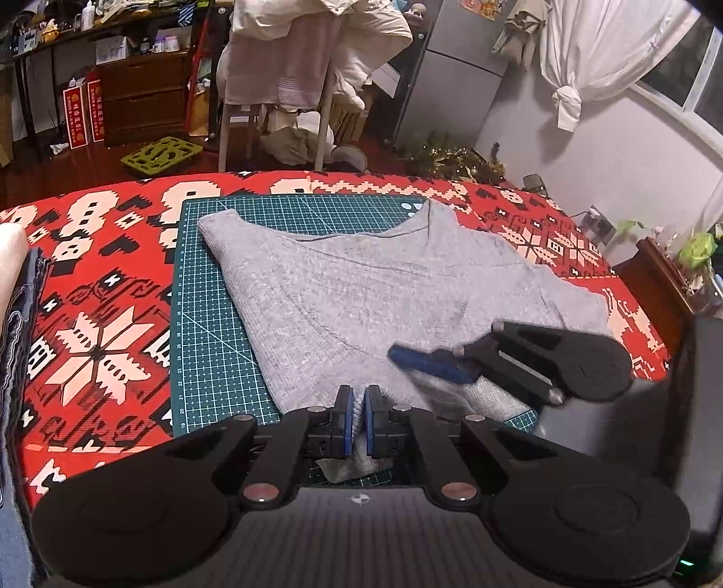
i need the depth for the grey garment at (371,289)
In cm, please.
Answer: 27.7
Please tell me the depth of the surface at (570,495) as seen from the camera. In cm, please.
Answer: 5.0
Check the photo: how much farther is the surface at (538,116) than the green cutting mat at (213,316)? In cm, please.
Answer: 109.5
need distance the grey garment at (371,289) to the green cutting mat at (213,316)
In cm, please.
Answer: 12.9
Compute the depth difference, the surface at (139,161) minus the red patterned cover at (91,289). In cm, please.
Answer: 87.9
